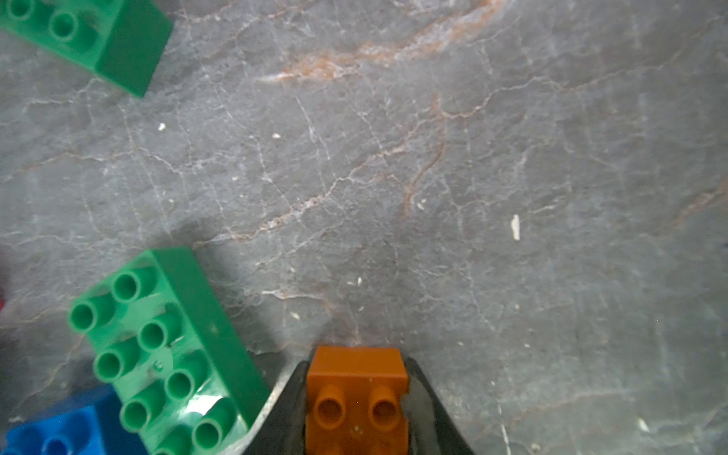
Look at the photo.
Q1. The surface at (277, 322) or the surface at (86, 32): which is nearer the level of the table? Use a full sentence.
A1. The one that's lower is the surface at (277, 322).

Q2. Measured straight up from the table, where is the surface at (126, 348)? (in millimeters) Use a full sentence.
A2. Relative to the table, the height of the surface at (126, 348) is 21mm.

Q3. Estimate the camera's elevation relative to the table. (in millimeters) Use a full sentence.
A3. The lens's height over the table is 99mm.

